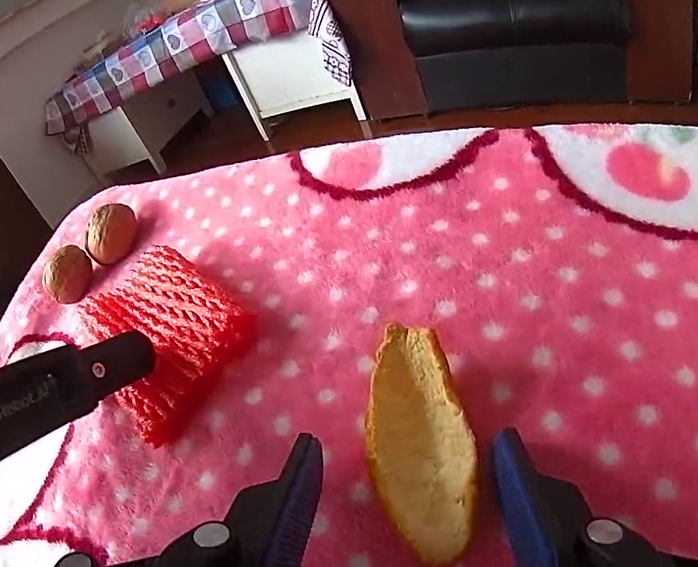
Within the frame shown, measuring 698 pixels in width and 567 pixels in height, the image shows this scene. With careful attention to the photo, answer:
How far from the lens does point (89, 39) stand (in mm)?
1760

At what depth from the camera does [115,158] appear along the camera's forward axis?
1.811 metres

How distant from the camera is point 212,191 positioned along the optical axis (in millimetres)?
267

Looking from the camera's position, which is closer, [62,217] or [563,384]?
[563,384]

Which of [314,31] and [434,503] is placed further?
[314,31]

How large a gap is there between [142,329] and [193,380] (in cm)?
4.2

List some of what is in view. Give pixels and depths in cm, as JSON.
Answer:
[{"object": "yellow peel", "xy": [422, 464], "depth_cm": 11.7}]

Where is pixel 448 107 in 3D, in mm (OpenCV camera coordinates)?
(264, -493, 1247)

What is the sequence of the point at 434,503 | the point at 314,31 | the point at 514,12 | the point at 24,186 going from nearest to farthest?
the point at 434,503, the point at 514,12, the point at 314,31, the point at 24,186

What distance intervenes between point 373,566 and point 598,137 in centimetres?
18.6

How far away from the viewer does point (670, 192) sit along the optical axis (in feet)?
0.504

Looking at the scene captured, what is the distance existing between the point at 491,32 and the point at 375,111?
0.433 m

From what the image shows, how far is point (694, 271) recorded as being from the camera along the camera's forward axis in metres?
0.132

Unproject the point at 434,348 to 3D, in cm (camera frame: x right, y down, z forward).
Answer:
(2.4, 1.8, 13.2)

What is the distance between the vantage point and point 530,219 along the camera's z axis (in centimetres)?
17.4

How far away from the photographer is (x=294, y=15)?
118.8 cm

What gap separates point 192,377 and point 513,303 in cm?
11.7

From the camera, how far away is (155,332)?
7.35 inches
